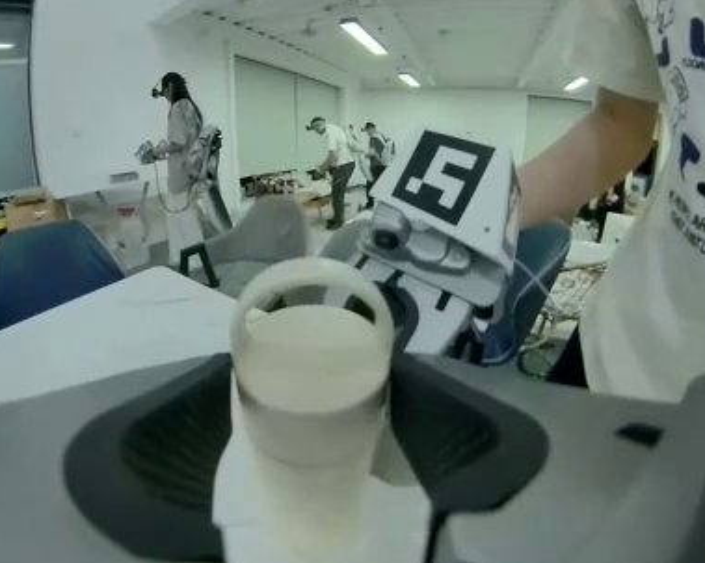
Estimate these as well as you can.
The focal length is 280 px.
<question>Give the depth of the spot at (x=79, y=201) relative to the camera. (Unit: m) Answer in JSON.</question>
<answer>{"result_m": 1.60}</answer>
<question>Which of the spot at (x=99, y=294) and the spot at (x=503, y=112) is at the greater distance from the camera? Answer in JSON.</question>
<answer>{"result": "spot at (x=503, y=112)"}</answer>
<question>Depth of the spot at (x=473, y=86) from the viewer? (Unit: m) Answer in JSON.</question>
<answer>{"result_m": 4.37}</answer>
<question>From the camera, how far is the spot at (x=222, y=51)? (Unit: m) Answer in JSON.</question>
<answer>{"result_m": 2.48}</answer>
